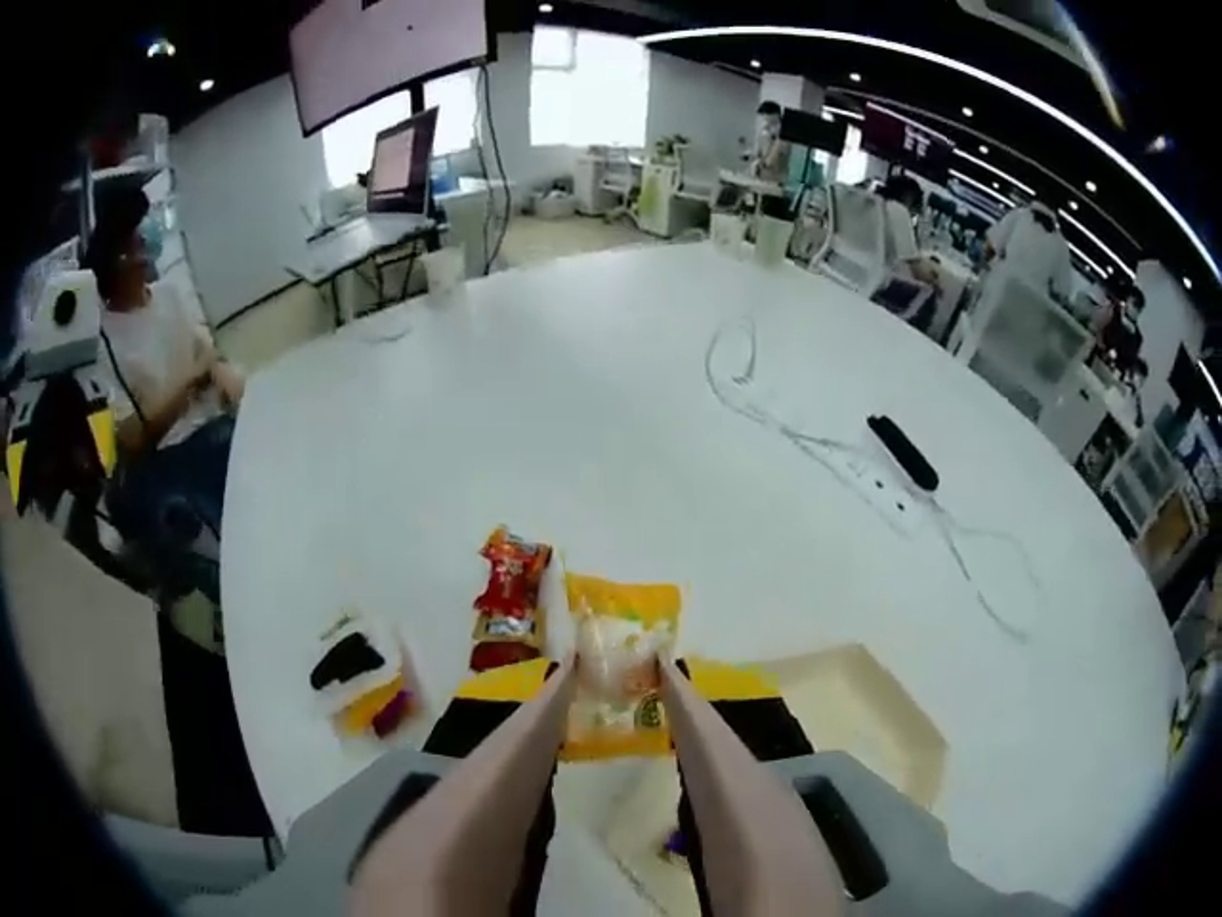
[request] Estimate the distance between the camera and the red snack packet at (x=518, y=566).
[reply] about 8.9 inches
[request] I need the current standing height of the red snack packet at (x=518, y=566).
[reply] about 2.0 inches
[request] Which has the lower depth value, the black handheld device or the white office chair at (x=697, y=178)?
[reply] the black handheld device
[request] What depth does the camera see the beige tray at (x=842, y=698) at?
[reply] about 8.3 inches
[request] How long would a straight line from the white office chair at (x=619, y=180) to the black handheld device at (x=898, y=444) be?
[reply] about 170.4 inches
